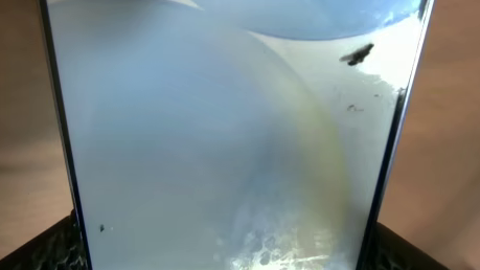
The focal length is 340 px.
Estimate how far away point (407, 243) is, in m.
0.078
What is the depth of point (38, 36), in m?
0.122
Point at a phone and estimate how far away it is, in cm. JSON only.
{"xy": [233, 35], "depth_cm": 6.8}
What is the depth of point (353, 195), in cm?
8.0
